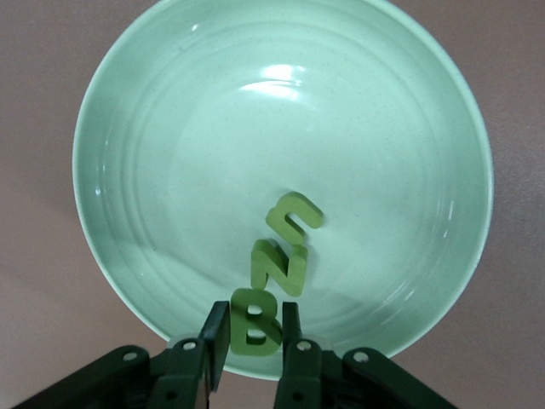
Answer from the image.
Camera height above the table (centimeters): 17.2
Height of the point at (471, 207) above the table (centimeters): 2.5
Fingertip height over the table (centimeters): 4.0
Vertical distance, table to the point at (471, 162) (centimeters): 2.5
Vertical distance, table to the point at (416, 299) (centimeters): 2.1
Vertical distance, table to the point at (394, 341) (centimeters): 2.7
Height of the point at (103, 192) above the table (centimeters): 1.9
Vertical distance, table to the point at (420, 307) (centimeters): 2.3
